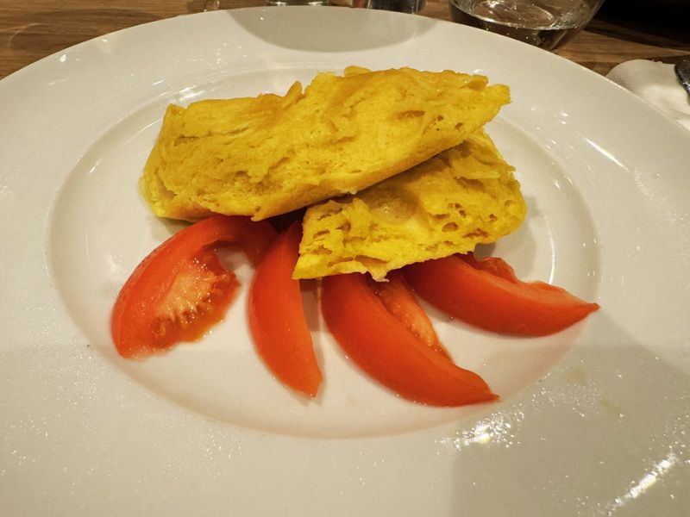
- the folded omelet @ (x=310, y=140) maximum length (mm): 126
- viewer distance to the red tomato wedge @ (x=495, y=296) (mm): 232
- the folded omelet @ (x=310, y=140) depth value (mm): 237
